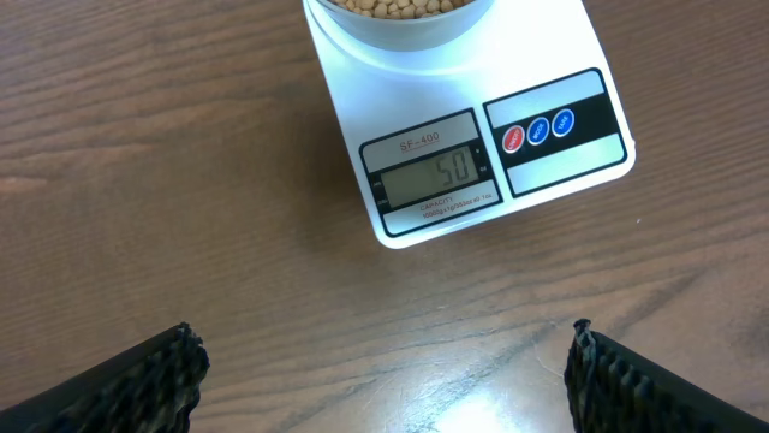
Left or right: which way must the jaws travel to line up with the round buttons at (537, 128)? right
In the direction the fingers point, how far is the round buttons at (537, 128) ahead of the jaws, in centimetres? 14.5 cm
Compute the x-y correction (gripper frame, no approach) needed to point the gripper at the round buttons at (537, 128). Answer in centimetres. 8.3 cm right, 2.2 cm up
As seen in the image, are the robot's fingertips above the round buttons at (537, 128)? no
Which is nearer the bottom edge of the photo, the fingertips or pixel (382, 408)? pixel (382, 408)
